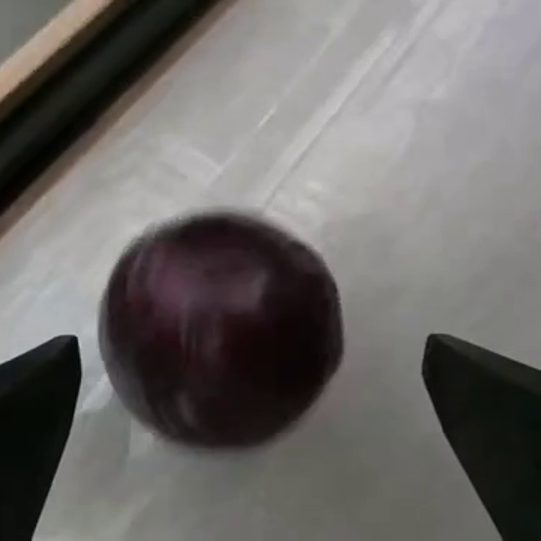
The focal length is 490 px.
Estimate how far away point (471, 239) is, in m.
0.18
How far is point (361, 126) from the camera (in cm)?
18.6
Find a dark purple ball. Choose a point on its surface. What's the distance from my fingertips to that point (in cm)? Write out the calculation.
Where the fingertips would meet: pixel (252, 360), depth ≈ 11.0 cm
Dark purple ball: pixel (221, 328), depth ≈ 11.7 cm
Ahead = object depth - fingertip depth = 11.7 - 11.0 = 0.7 cm
Right of the fingertips ≈ -0.7 cm
Down from the fingertips ≈ -0.6 cm
Total distance = √(ahead² + right² + down²) = √(0.7² + (-0.7)² + (-0.6)²) = 1.2 cm
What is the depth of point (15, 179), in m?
0.17
